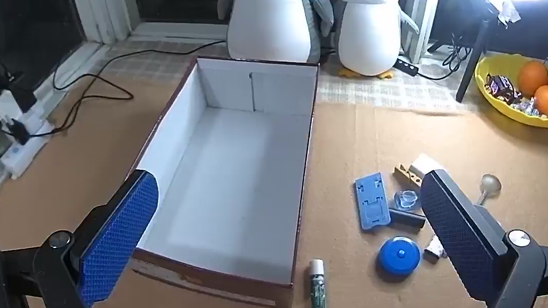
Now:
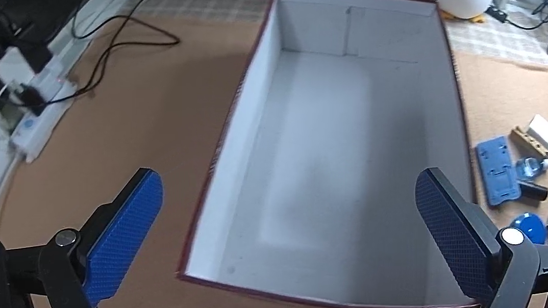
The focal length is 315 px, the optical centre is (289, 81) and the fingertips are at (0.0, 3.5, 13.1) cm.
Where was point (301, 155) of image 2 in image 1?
[207, 186]
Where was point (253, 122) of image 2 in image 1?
[172, 160]
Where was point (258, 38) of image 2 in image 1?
[176, 97]
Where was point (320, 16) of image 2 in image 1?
[230, 80]
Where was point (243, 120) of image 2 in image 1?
[159, 154]
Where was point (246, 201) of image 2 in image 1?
[164, 213]
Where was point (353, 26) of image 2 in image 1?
[256, 87]
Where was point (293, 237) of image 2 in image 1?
[193, 239]
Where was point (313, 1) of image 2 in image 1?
[222, 68]
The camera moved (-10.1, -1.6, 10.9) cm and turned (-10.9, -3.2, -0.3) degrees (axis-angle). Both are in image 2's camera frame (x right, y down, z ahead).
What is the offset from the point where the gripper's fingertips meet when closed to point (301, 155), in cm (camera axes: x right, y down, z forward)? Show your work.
In image 1: (207, 186)
Lens distortion: too large to triangulate
Depth ≈ 31.4 cm
Right of the camera ≈ 1.2 cm
Down from the camera ≈ 7.6 cm
Offset = (right, down, depth) − fingertips = (1.2, 7.6, 31.4) − (0.0, 3.5, 13.1) = (1.2, 4.1, 18.3) cm
Between the fingers? no
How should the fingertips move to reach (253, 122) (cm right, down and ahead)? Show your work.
In image 1: (172, 160)
Lens distortion: too large to triangulate
Depth ≈ 30.9 cm
Right of the camera = (x − centre x) × depth ÷ focal length = (253 − 289) × 30.9 ÷ 315 = -3.5 cm
Down from the camera = (y − centre y) × depth ÷ focal length = (122 − 81) × 30.9 ÷ 315 = 4.0 cm
Offset = (right, down, depth) − fingertips = (-3.5, 4.0, 30.9) − (0.0, 3.5, 13.1) = (-3.5, 0.5, 17.8) cm
Between the fingers? no
